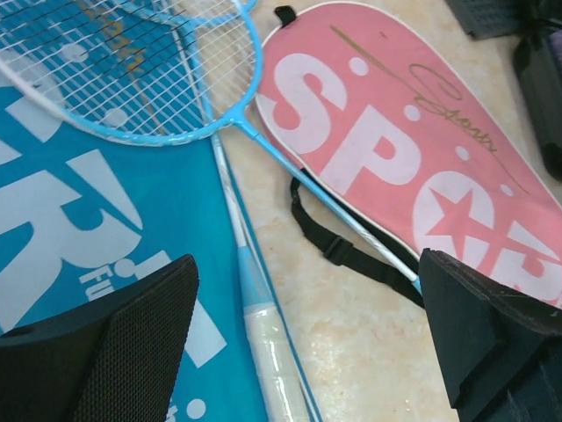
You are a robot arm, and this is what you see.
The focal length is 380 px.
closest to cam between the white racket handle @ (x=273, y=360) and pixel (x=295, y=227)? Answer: the white racket handle @ (x=273, y=360)
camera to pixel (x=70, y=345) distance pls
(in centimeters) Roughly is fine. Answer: around 7 centimeters
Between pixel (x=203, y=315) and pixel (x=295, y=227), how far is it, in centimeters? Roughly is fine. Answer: around 10 centimeters
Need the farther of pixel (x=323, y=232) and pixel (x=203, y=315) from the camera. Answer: pixel (x=323, y=232)
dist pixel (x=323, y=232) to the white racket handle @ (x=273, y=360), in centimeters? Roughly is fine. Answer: around 11 centimeters
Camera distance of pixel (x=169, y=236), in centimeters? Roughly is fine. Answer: around 29 centimeters
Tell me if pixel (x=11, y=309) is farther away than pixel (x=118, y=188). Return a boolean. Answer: false
